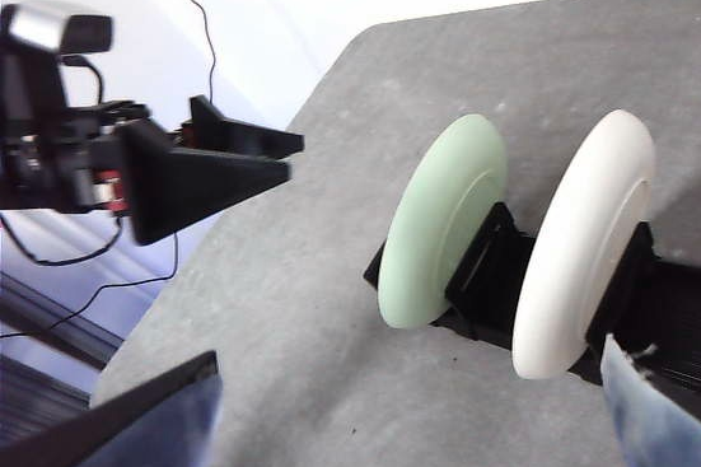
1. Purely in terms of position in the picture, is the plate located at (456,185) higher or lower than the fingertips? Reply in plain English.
In the picture, the plate located at (456,185) appears higher than the fingertips.
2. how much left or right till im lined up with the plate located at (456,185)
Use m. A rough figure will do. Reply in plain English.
With respect to the gripper tips, the lateral displacement of the plate located at (456,185) is 0.03m right.
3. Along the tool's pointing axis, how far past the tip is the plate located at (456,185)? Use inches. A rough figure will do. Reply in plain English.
The forward distance from the fingertips along the gripper's pointing direction to the plate located at (456,185) is 12in.
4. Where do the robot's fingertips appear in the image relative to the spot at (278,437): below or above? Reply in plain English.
In the image, the robot's fingertips are above the spot at (278,437).
